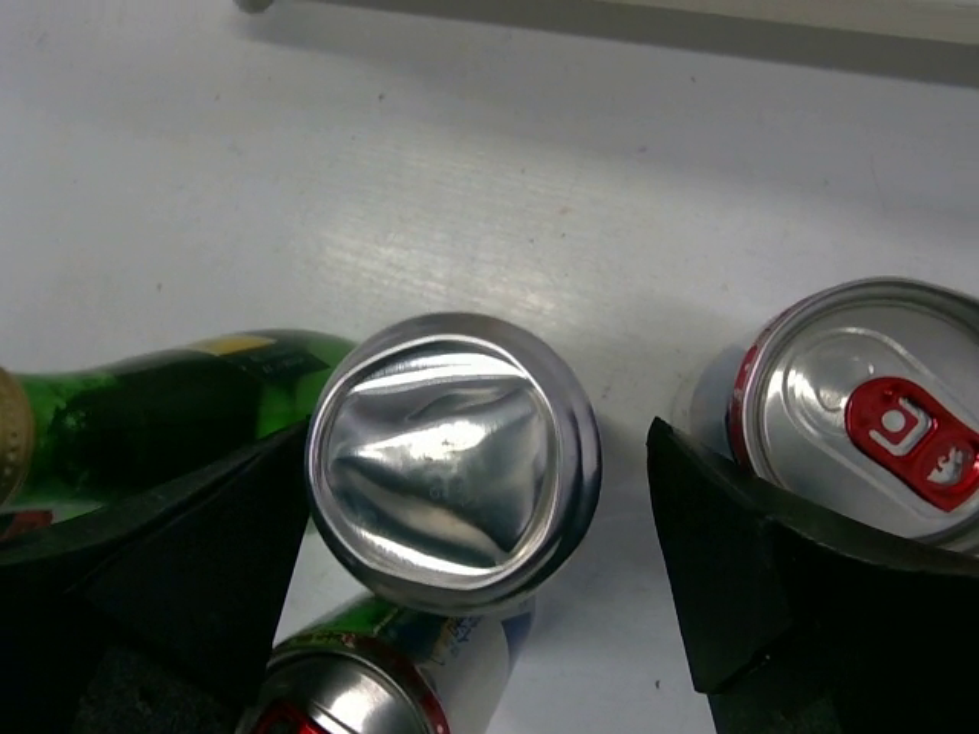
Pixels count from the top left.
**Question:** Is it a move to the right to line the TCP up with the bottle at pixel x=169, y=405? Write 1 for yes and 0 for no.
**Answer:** 0

